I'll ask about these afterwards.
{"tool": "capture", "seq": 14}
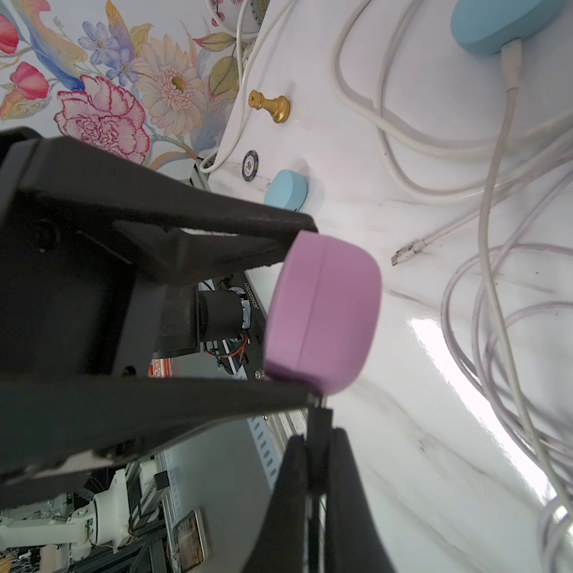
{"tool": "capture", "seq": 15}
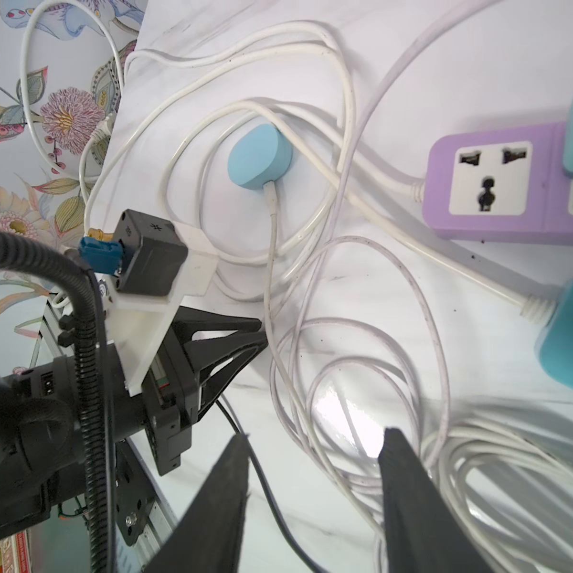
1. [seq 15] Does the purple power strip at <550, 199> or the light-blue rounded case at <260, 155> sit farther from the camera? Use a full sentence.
In terms of distance to the camera, between the purple power strip at <550, 199> and the light-blue rounded case at <260, 155> the larger belongs to the light-blue rounded case.
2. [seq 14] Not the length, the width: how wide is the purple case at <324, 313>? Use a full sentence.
To grasp the purple case at <324, 313>, the gripper must open about 27 millimetres.
